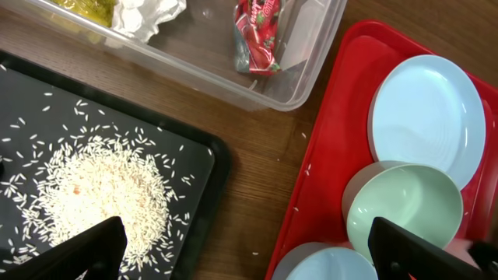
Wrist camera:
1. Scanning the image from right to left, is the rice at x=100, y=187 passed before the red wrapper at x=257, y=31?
No
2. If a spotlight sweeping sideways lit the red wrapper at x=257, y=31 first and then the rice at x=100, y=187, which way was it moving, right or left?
Left
